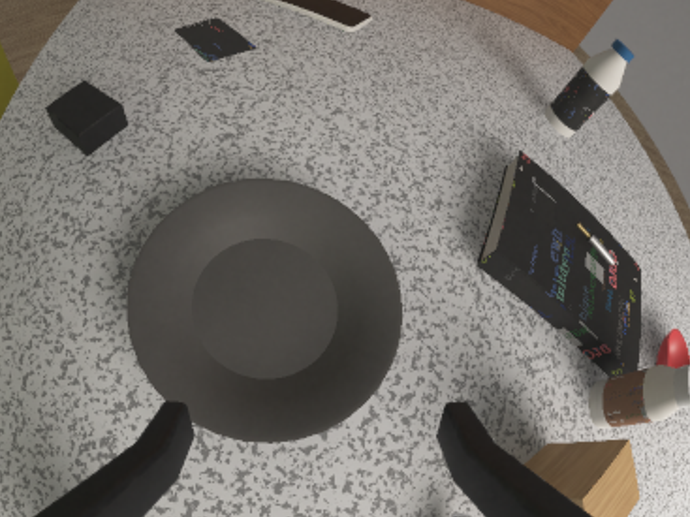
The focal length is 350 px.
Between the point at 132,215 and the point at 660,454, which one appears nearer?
the point at 132,215

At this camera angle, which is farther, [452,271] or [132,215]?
[452,271]

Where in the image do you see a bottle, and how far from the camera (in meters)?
(643, 395), 0.177 meters

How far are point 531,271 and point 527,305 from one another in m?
0.033

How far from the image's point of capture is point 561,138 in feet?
1.274

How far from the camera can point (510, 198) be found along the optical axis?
0.253 meters

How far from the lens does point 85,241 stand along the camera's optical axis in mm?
173

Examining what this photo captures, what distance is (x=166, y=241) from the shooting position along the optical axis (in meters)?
0.172

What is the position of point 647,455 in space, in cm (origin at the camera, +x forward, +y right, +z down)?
(22.5, 32.6, 19.1)

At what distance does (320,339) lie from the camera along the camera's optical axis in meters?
0.186

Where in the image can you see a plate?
(264, 311)

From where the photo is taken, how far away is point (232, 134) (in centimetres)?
23.7

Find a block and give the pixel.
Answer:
[593,476]

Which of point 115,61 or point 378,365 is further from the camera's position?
point 115,61

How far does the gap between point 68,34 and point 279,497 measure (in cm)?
49.4

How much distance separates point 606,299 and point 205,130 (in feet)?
1.162

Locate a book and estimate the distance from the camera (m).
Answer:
(564, 267), 0.241 m

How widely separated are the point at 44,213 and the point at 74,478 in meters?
0.171

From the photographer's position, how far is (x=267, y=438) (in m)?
0.141

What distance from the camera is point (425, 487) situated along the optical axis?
0.552 ft

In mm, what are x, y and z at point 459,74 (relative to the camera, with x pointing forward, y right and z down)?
(373, 144, -225)
